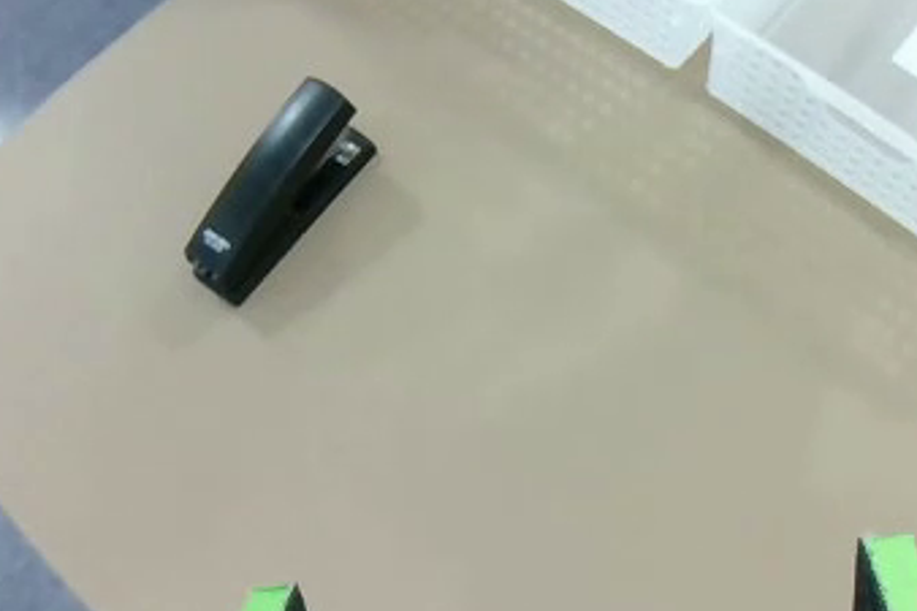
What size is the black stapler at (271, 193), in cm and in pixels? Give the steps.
Actual size ~ 11.6 cm
Edges: (199, 275), (351, 105)
Size in pixels = sqrt((351 - 199)**2 + (275 - 105)**2) = 228 px
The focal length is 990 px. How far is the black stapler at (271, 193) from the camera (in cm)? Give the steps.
Depth = focal length * actual size / size in pixels = 990 * 11.6 / 228 = 50.4 cm
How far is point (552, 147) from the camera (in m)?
0.546
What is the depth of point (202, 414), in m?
0.484
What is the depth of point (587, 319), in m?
0.503
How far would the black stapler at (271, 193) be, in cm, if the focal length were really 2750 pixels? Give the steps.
Depth = focal length * actual size / size in pixels = 2750 * 11.6 / 228 = 139.9 cm
